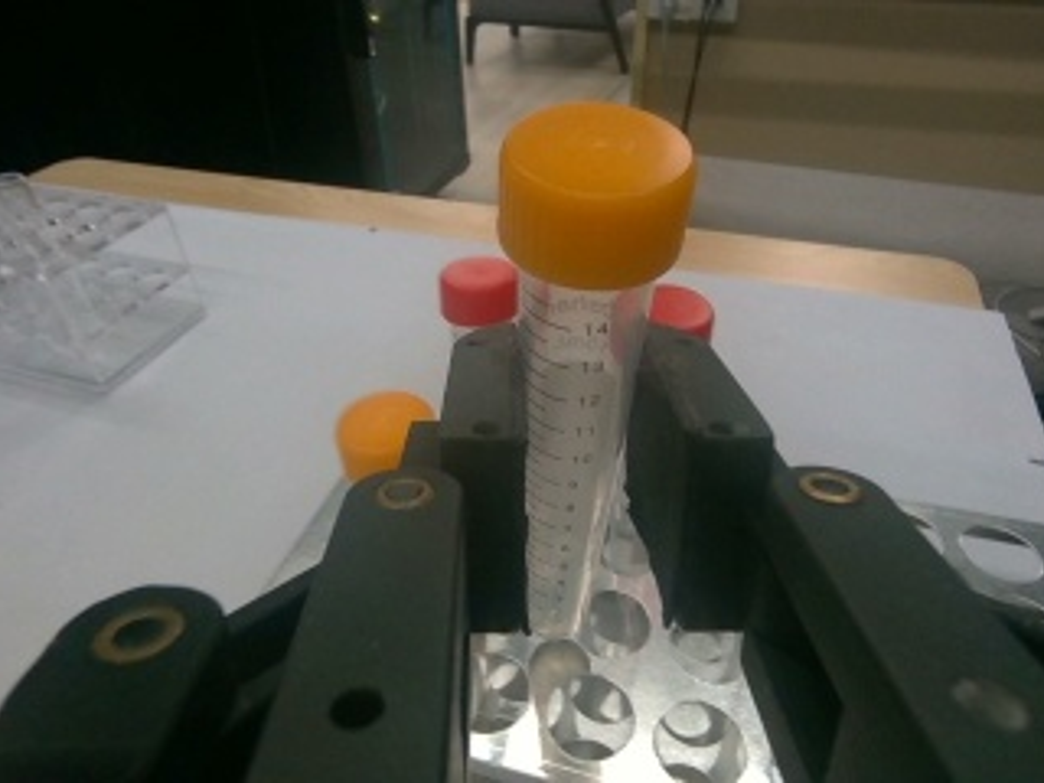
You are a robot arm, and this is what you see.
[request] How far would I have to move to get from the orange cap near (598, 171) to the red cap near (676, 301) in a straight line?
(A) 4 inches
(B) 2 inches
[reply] (A)
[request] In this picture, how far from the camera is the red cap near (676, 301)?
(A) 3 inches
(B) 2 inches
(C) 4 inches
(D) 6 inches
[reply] (D)
